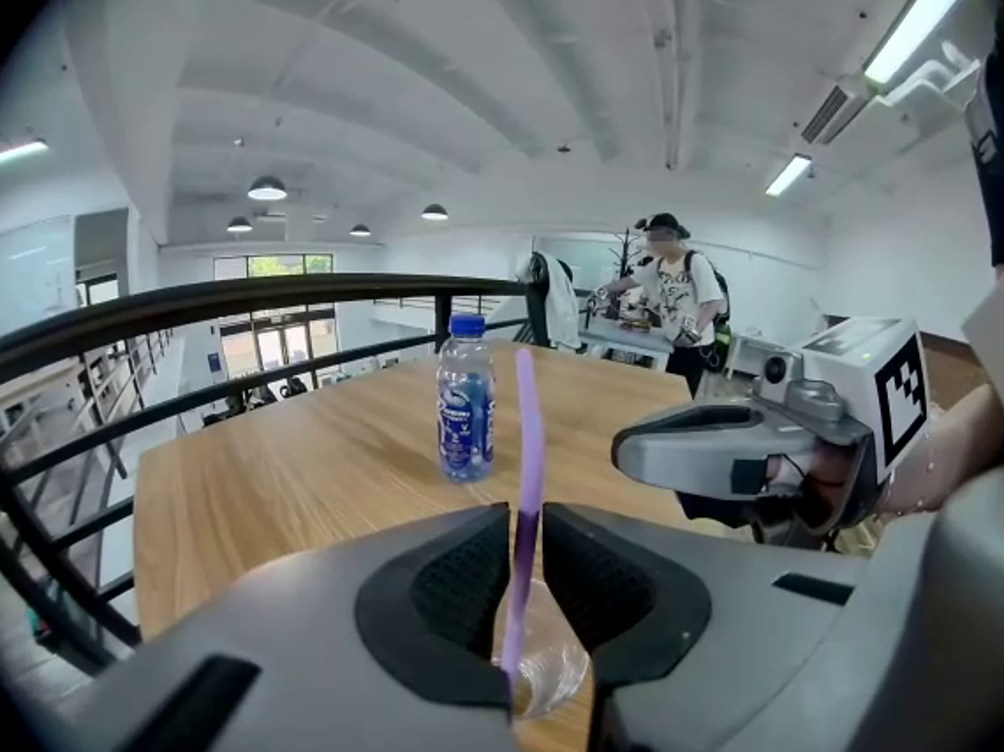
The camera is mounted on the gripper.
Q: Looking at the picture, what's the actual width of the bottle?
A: 63 mm.
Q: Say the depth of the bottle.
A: 290 mm.
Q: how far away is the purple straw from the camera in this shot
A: 102 mm.
